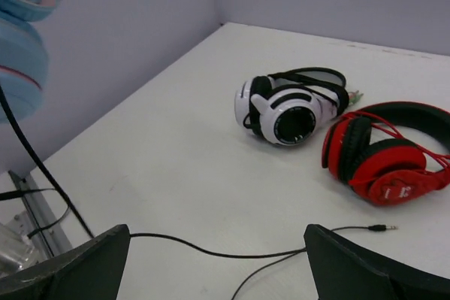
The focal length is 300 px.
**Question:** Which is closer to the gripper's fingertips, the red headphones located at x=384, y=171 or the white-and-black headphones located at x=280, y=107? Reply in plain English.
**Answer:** The answer is the red headphones.

